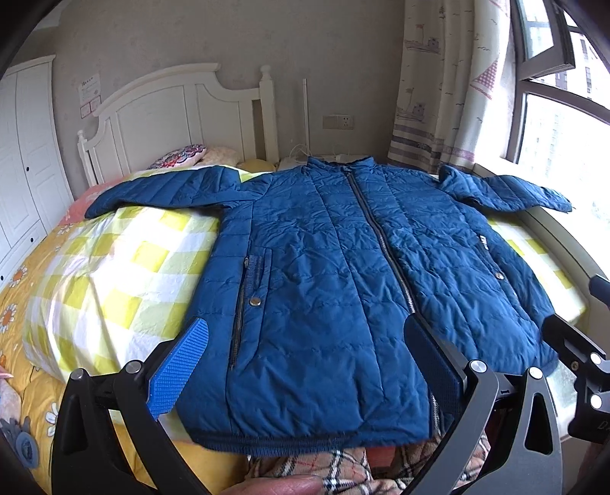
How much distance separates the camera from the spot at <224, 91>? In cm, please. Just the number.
101.0

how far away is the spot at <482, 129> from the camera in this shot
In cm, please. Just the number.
51.8

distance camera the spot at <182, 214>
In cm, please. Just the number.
44.1

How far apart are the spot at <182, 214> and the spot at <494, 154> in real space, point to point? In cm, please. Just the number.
97.1

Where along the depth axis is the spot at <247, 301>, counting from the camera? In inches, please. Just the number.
10.2

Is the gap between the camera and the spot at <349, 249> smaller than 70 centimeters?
yes

